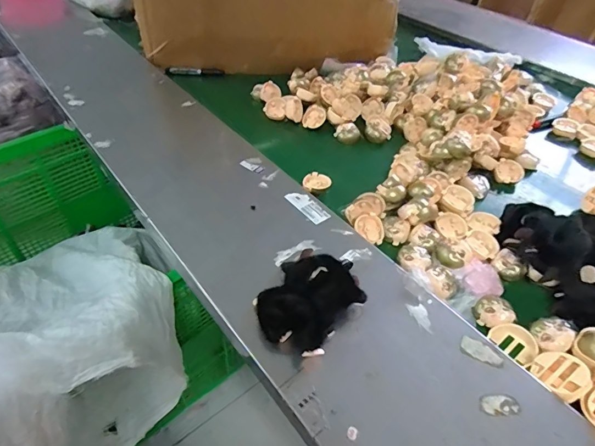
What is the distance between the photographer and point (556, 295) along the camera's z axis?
0.57 m

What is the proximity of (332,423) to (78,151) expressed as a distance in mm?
1011

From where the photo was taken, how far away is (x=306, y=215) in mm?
630

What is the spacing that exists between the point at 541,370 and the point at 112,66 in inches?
39.16

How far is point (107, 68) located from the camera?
92.1 centimetres

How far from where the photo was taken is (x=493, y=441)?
0.42m

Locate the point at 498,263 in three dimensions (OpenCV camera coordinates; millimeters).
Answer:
(289, 59, 604)

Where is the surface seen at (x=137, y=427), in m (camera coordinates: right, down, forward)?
(-0.280, 0.356, 0.698)

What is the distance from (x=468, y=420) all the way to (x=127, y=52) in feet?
3.21

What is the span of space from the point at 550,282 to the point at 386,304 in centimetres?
24.4

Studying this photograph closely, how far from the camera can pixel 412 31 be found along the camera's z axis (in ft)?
4.07

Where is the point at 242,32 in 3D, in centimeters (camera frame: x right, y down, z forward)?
(-13.4, -45.9, 97.7)

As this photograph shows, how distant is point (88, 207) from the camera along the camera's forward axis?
3.983ft

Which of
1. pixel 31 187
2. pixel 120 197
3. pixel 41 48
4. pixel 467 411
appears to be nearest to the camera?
pixel 467 411

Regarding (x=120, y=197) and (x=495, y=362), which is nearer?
(x=495, y=362)

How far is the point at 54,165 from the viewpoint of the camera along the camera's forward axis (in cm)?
107.4

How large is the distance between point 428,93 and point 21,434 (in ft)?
3.01

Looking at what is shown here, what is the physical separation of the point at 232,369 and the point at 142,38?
0.87 meters

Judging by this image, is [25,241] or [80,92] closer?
[80,92]

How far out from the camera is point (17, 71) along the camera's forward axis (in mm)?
1210

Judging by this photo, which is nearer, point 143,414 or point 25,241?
point 143,414

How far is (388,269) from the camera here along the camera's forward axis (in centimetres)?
56.4

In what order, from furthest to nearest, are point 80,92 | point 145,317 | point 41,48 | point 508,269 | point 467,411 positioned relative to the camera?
point 41,48 → point 80,92 → point 145,317 → point 508,269 → point 467,411
